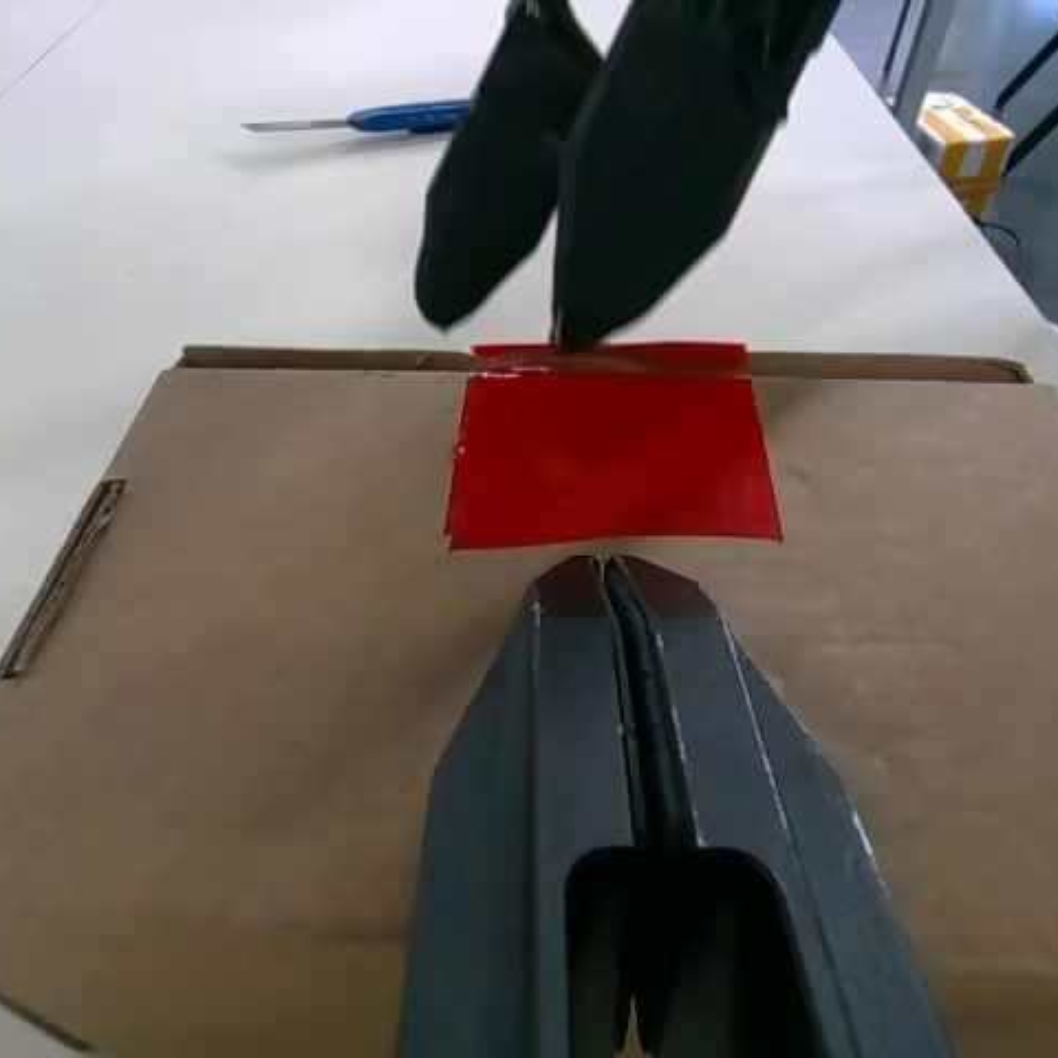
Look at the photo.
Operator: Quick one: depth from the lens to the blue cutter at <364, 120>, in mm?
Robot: 386 mm.
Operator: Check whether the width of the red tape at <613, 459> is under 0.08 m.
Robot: Yep.
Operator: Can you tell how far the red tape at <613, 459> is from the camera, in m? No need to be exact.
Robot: 0.12 m.
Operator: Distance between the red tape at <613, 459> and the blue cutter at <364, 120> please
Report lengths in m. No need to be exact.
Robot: 0.33 m.
